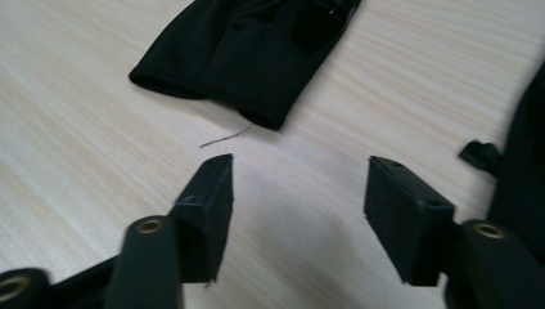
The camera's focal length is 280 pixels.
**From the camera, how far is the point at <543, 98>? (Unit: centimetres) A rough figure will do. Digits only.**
15

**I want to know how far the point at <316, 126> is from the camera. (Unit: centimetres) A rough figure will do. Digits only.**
15

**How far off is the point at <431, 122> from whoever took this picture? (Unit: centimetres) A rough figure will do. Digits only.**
15

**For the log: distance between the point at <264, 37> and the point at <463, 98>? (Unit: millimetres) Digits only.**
119

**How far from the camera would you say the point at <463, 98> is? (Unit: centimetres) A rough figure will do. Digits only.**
16

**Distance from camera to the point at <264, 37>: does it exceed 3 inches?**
yes

